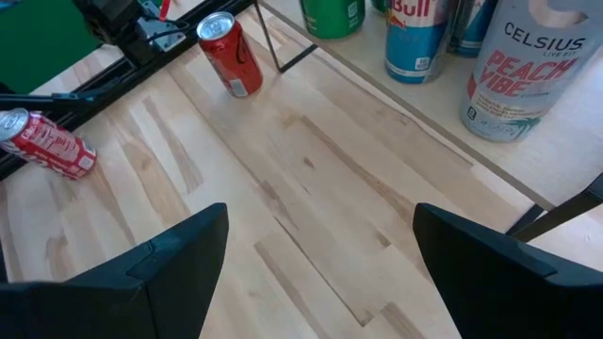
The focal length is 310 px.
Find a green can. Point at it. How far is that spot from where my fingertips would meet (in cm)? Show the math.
Where the fingertips would meet: pixel (331, 220), depth ≈ 10.9 cm
Green can: pixel (334, 17), depth ≈ 29.1 cm
Ahead = object depth − fingertip depth = 29.1 − 10.9 = 18.2 cm
Right of the fingertips ≈ 2.1 cm
Down from the fingertips ≈ -16.2 cm
Total distance = √(ahead² + right² + down²) = √(18.2² + 2.1² + (-16.2)²) = 24.5 cm
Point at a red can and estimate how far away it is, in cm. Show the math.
Pixel: (34, 139)
Edges: (36, 162), (53, 123)
Size in the image = √((53 − 36)² + (162 − 123)²) = 43 px
Real size ≈ 6.1 cm
Distance = focal length × real size / size in the image = 310 × 6.1 / 43 = 44.0 cm
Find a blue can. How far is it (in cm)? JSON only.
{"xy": [464, 46], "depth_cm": 27.0}
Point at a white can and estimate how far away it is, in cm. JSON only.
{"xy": [543, 40], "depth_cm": 15.4}
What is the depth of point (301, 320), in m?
0.343
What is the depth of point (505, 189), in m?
0.359
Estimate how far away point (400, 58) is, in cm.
25.7
